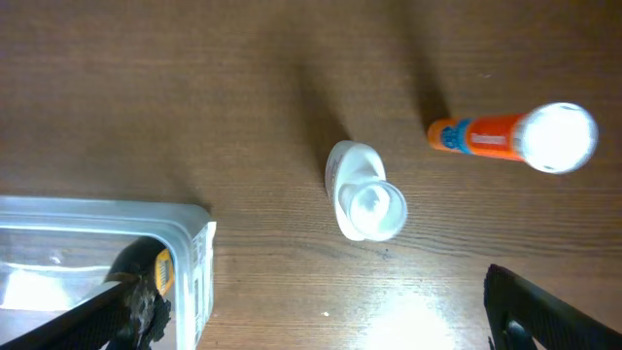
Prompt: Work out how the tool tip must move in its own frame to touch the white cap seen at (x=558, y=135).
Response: 12.3 cm to the right; 2.4 cm up; 7.8 cm forward

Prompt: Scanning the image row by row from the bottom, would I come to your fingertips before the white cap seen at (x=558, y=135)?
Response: Yes

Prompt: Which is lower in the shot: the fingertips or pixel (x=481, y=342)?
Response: Pixel (x=481, y=342)

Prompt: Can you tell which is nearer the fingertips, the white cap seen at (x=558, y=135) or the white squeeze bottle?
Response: The white squeeze bottle

